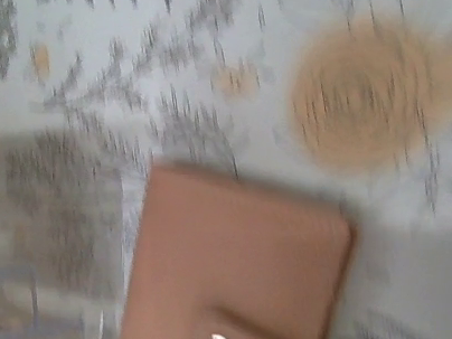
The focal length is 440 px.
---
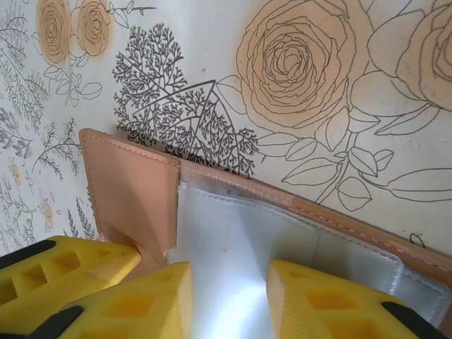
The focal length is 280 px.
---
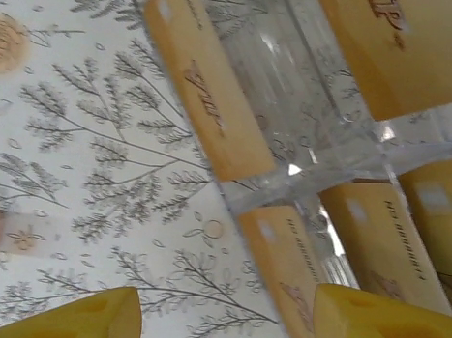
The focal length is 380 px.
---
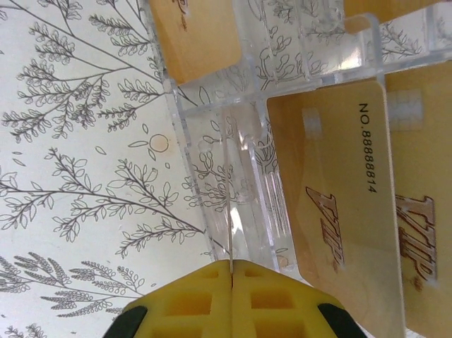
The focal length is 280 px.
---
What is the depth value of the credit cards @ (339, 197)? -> 3.3 inches
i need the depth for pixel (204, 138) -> 5.4 inches
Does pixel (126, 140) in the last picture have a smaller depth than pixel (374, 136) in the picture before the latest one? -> Yes
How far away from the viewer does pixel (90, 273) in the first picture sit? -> 7.7 inches
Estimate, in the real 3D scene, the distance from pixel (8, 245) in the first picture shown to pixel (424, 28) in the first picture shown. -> 8.5 inches
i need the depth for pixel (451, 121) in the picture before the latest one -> 6.7 inches
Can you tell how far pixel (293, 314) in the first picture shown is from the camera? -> 5.2 inches
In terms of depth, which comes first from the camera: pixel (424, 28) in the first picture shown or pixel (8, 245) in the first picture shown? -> Pixel (424, 28) in the first picture shown
